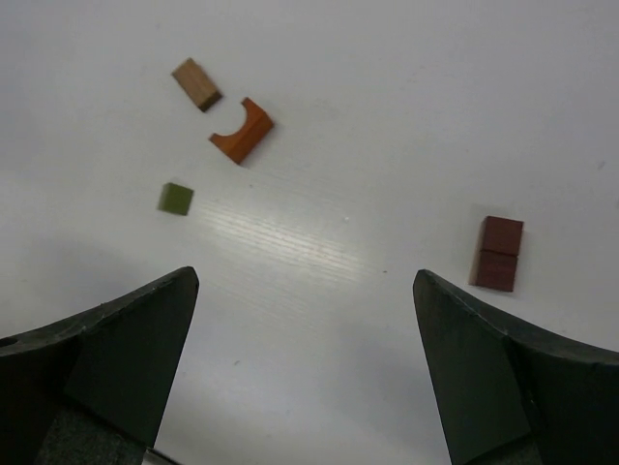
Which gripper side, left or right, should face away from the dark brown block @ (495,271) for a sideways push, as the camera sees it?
left
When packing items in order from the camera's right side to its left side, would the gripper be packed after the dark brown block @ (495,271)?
yes
